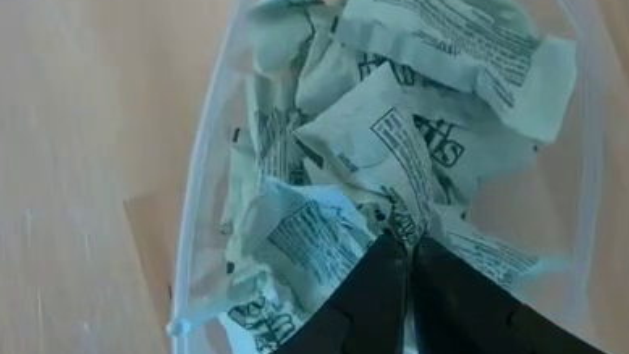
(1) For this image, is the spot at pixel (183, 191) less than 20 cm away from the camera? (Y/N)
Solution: Y
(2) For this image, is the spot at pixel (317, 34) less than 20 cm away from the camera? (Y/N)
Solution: Y
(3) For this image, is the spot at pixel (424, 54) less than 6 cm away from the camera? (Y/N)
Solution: N
